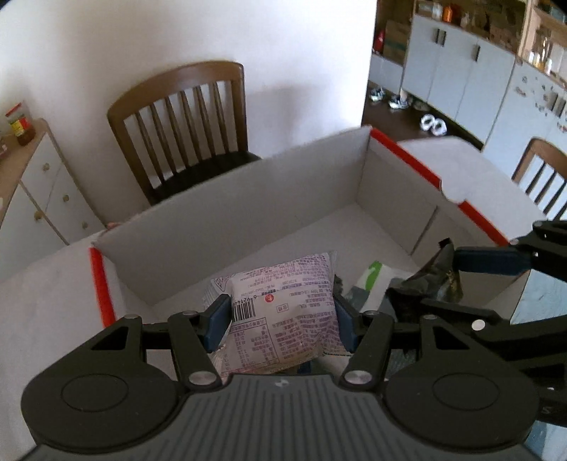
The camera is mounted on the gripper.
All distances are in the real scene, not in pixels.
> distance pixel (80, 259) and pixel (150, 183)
613 millimeters
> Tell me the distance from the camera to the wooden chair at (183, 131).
823 millimeters
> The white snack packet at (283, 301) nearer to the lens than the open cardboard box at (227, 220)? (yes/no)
yes
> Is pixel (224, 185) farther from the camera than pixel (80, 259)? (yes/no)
no
